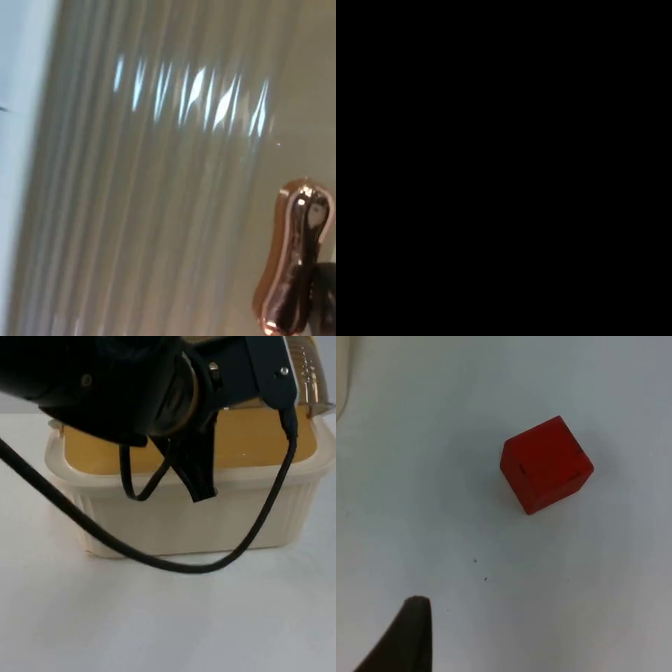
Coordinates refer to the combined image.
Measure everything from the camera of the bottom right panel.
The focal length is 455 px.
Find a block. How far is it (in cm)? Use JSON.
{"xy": [546, 465], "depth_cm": 33.7}
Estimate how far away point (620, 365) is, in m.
0.426
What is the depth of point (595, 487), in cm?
38.8
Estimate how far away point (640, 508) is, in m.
0.382
